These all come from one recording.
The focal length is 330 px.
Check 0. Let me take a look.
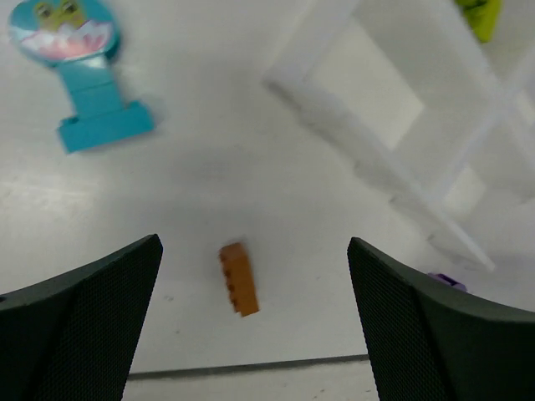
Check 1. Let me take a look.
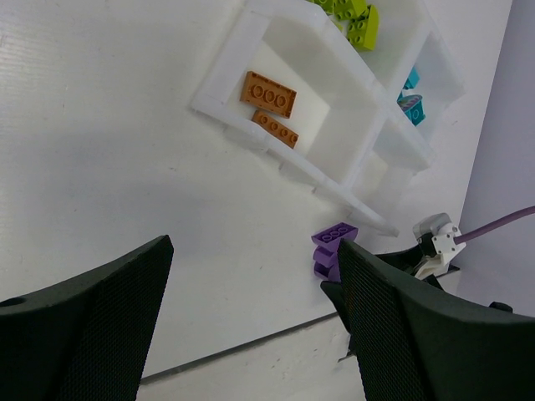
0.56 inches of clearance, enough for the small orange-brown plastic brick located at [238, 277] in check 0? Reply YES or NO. NO
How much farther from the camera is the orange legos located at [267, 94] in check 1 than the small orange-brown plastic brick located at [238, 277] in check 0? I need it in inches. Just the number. 2.1
